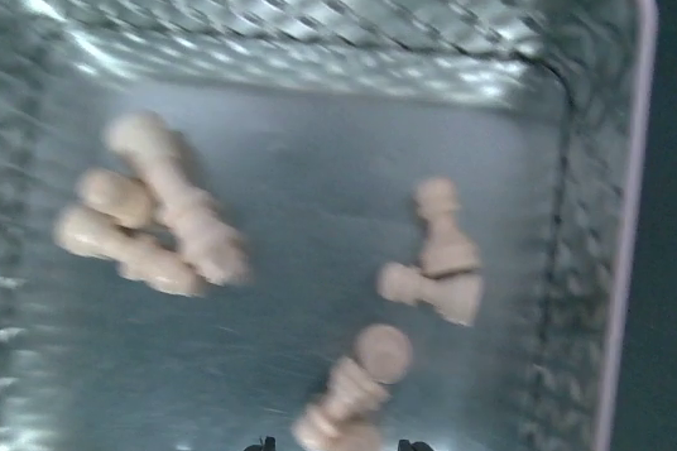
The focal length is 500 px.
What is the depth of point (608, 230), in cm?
11.2
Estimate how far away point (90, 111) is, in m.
0.161
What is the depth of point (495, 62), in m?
0.148
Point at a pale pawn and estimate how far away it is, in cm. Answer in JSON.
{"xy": [455, 297], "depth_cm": 13.4}
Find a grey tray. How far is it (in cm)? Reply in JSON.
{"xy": [90, 398], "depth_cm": 15.9}
